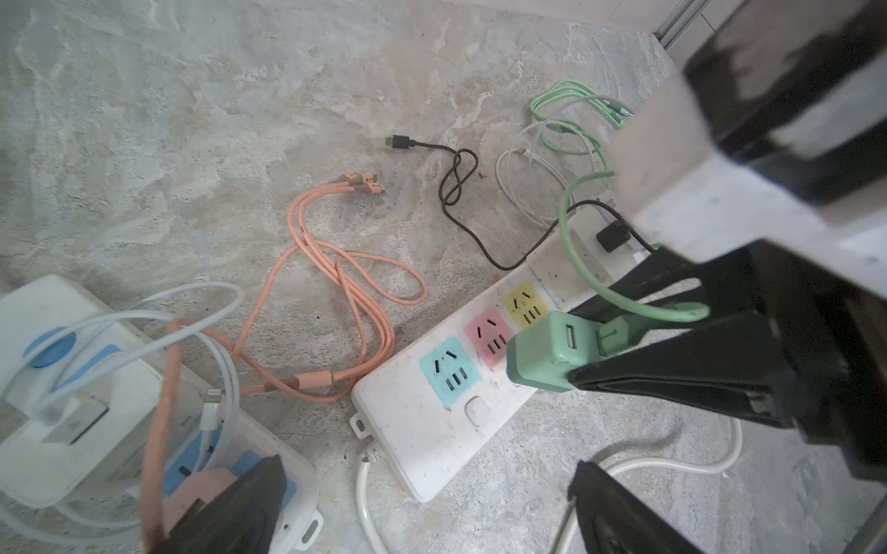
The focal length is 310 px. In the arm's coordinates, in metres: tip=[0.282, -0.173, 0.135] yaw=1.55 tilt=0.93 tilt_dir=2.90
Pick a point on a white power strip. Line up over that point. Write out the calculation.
White power strip: pixel (432, 410)
Where the gripper would land: (374, 461)
Error right in the picture ≈ 0.034 m
Error up in the picture ≈ 0.027 m
Picture right, in the arm's axes = (cos(yaw), sin(yaw)) = (cos(1.55), sin(1.55)) = (0.021, 1.000)
Picture up, in the arm's axes = (-sin(yaw), cos(yaw)) = (-1.000, 0.021)
Move = error right × picture right + error up × picture up = 0.034 × (0.021, 1.000) + 0.027 × (-1.000, 0.021) = (-0.026, 0.035) m
New position = tip + move = (0.282, -0.173) + (-0.026, 0.035) = (0.256, -0.138) m
Distance to move = √((-0.026)² + 0.035²) = 0.044 m
Lined up already (within 0.02 m)? 0.044 ≥ 0.02, so no
